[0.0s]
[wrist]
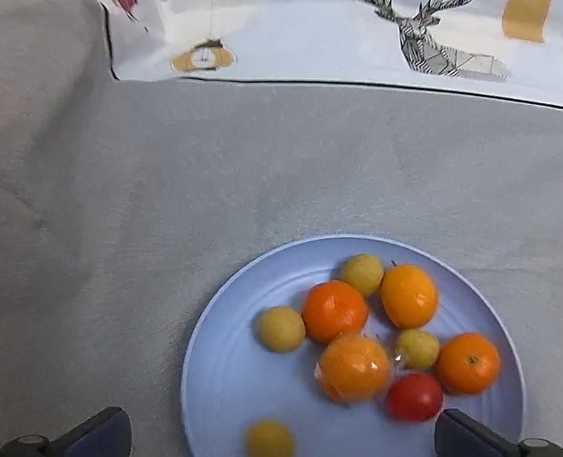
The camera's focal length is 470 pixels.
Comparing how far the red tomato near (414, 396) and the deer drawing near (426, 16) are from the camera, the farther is the deer drawing.
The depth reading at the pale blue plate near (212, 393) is 24.2 centimetres.
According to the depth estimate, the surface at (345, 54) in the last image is 45.8 centimetres from the camera.
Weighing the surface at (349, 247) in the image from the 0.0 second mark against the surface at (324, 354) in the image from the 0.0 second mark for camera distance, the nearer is the surface at (324, 354) in the image from the 0.0 second mark.
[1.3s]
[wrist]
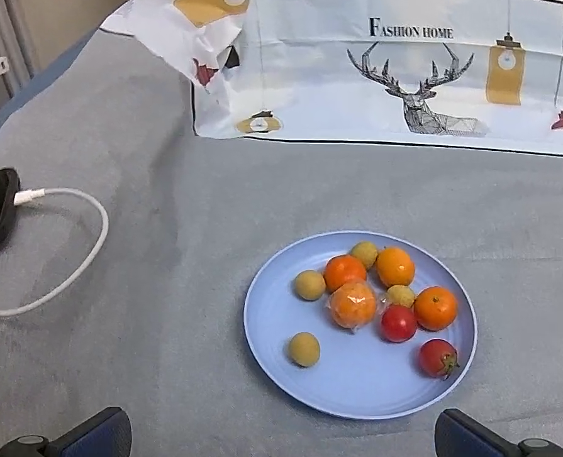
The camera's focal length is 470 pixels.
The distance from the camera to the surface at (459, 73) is 66.0 centimetres.
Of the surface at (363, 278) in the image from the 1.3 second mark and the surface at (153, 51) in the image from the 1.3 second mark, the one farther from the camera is the surface at (153, 51) in the image from the 1.3 second mark.
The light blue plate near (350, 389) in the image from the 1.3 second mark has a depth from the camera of 34.4 centimetres.
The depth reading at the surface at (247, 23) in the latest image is 65.1 centimetres.
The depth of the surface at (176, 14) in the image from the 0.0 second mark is 49.6 centimetres.
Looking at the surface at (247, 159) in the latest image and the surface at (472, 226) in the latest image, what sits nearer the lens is the surface at (472, 226) in the latest image.
